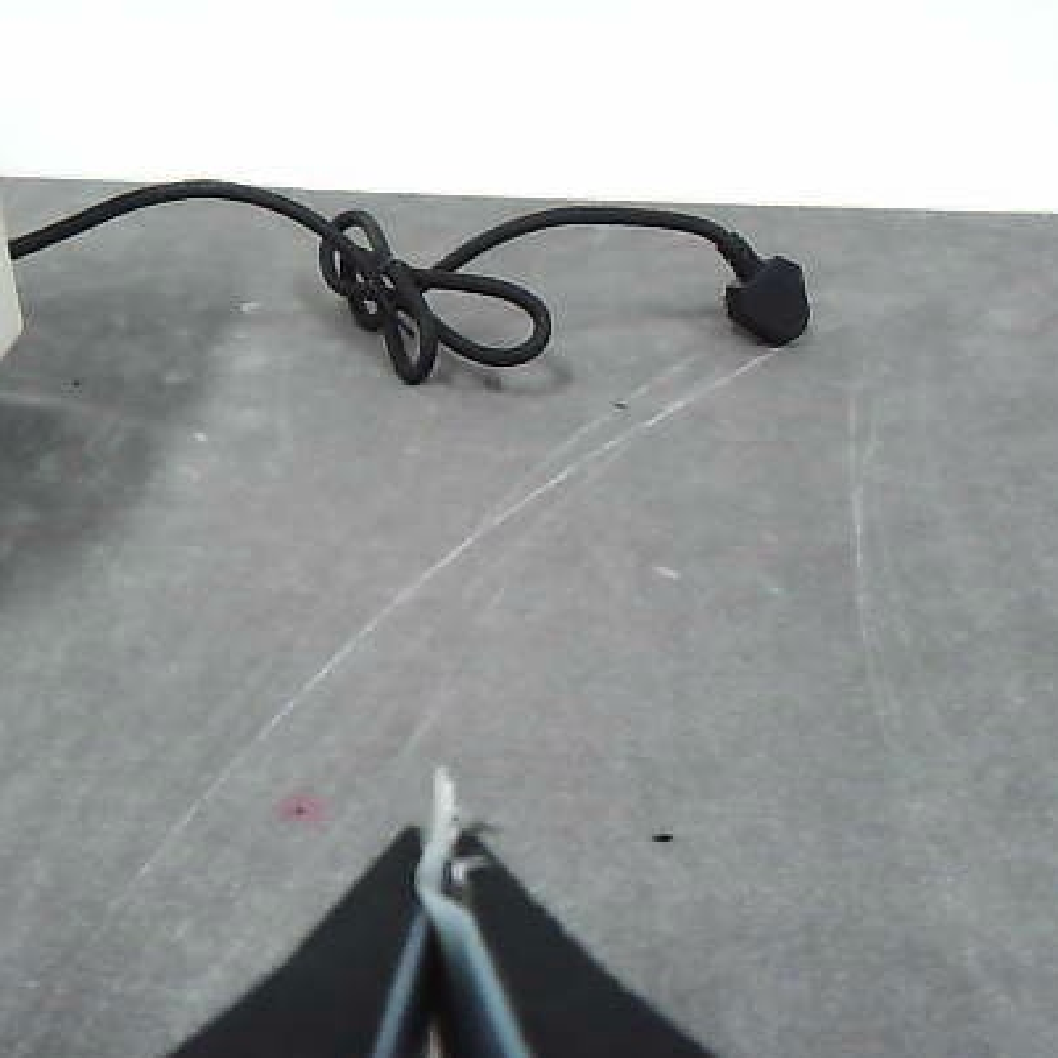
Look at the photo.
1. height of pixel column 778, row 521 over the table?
roughly 0.0cm
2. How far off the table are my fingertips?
roughly 10.8cm
